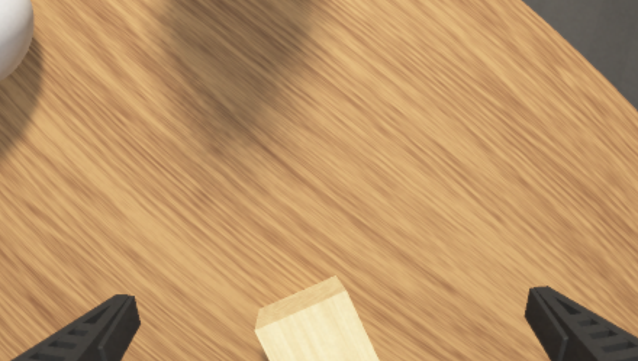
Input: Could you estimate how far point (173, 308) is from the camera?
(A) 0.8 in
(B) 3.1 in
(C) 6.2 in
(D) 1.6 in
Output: (C)
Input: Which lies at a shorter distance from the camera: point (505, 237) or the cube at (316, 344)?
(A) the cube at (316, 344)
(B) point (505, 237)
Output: (A)
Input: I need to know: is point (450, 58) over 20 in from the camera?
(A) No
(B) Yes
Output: (A)
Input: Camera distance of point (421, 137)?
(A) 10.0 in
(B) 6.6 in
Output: (B)
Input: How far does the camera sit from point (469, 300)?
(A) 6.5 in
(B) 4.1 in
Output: (A)
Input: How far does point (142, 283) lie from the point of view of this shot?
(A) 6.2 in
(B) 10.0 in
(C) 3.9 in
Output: (A)
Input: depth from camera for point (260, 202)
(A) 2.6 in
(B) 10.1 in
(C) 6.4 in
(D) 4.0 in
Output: (C)
